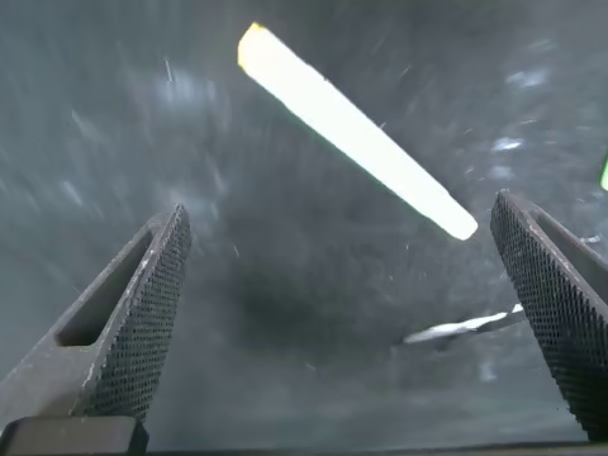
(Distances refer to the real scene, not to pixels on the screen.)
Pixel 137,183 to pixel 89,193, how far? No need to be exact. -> It's about 2 cm.
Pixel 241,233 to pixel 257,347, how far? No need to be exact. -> It's about 7 cm.
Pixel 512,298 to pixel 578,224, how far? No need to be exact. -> It's about 6 cm.
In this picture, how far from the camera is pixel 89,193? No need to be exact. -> I'd estimate 19 cm.
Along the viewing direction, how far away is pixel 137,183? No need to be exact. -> About 19 cm.
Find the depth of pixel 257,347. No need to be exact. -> It's about 23 cm away.
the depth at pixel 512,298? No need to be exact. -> The camera is 26 cm from pixel 512,298.
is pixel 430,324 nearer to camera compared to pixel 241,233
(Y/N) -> N.
